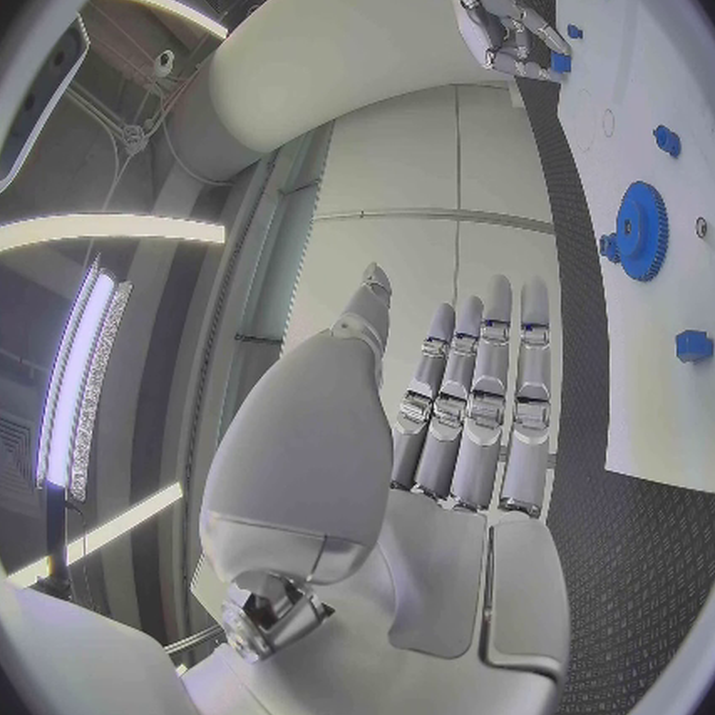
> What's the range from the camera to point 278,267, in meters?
I'd estimate 1.591 meters.
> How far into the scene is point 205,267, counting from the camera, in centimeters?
It's roughly 141.2 centimeters from the lens.
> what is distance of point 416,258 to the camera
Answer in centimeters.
It's roughly 90.4 centimeters from the lens.
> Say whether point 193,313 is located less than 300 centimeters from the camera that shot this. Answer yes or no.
yes
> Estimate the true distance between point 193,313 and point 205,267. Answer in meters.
Looks like 0.287 meters.
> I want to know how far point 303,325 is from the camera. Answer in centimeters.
I'd say 110.4 centimeters.
